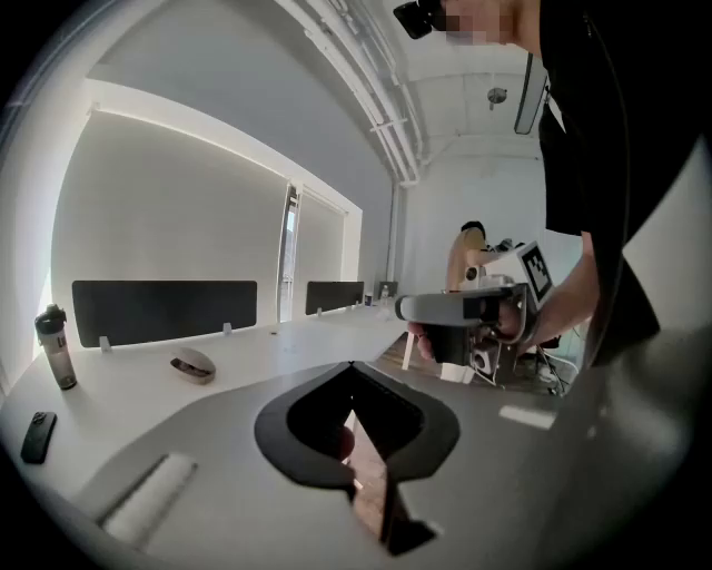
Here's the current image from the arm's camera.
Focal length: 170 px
Prompt: Need depth of the spot at pixel [284, 331] from the camera. (in m) Format: JSON
Response: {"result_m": 0.8}

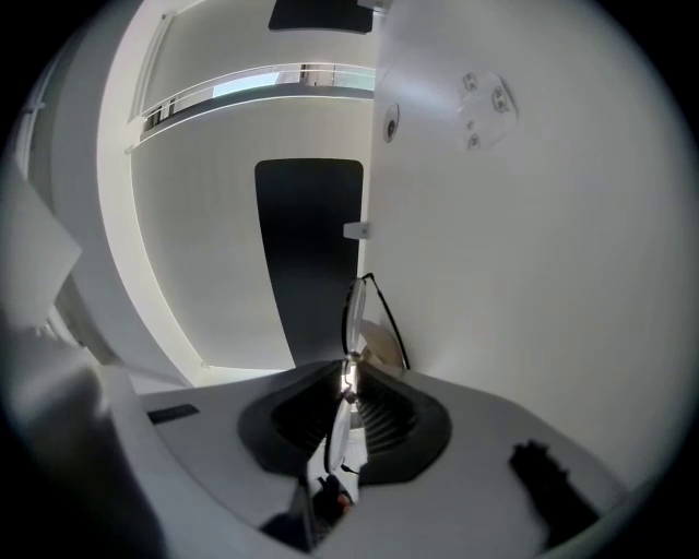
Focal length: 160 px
Prompt: Need depth of the spot at pixel [261, 331] from the camera. (in m) Format: JSON
Response: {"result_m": 0.7}

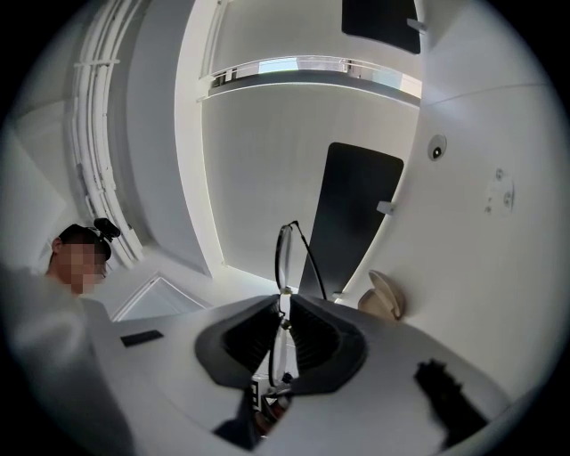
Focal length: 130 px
Prompt: Need depth of the spot at pixel [394, 134] from the camera. (in m) Format: JSON
Response: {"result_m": 0.4}

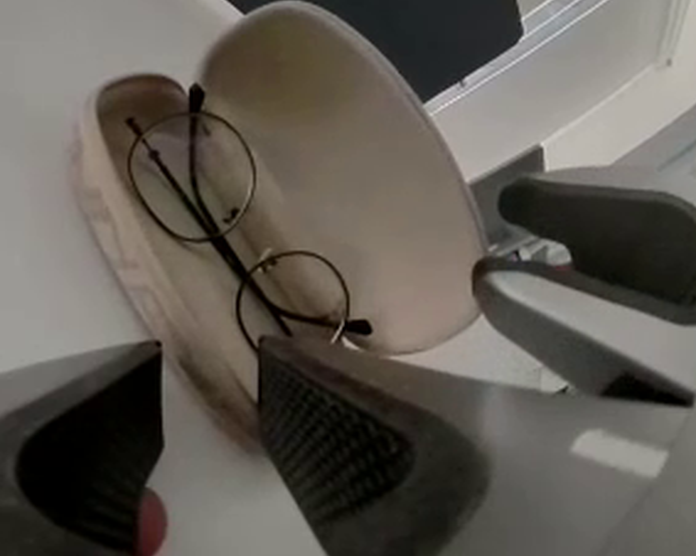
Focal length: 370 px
Prompt: Need depth of the spot at pixel [431, 28] from the camera. (in m) Format: JSON
Response: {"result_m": 0.4}

